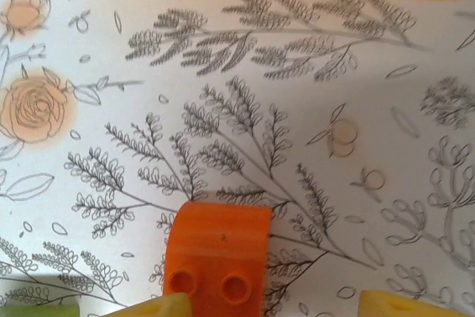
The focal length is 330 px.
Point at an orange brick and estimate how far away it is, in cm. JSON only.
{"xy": [218, 283], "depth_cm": 10.1}
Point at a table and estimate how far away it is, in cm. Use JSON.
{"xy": [403, 149], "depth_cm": 11.7}
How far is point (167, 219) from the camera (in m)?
0.12
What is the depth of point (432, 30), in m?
0.12
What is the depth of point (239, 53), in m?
0.12
